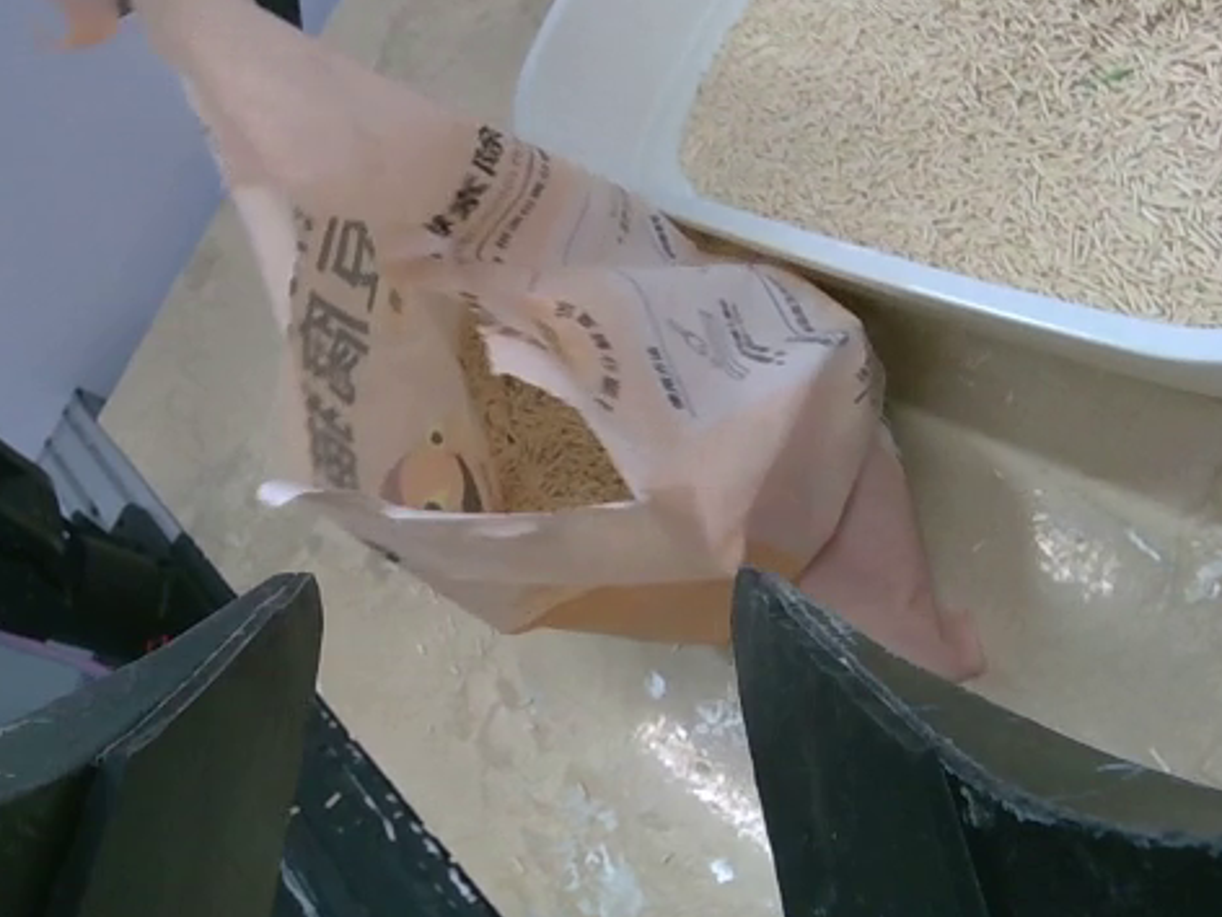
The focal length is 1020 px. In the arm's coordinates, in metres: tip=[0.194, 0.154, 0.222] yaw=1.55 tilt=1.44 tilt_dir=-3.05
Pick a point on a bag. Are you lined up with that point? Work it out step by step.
Bag: pixel (684, 384)
Spot straight below the gripper: (1001, 807)
Gap right in the image ≈ -0.016 m
Gap up in the image ≈ 0.086 m
Image right, in the arm's axes = (cos(yaw), sin(yaw)) = (cos(1.55), sin(1.55)) = (0.021, 1.000)
Image up, in the arm's axes = (-sin(yaw), cos(yaw)) = (-1.000, 0.021)
Move = gap right × image right + gap up × image up = -0.016 × (0.021, 1.000) + 0.086 × (-1.000, 0.021) = (-0.086, -0.014) m
New position = tip + move = (0.194, 0.154) + (-0.086, -0.014) = (0.108, 0.140) m
Distance to move = √((-0.086)² + (-0.014)²) = 0.087 m
Lined up (within 0.02 m)? 0.087 ≥ 0.02, so no
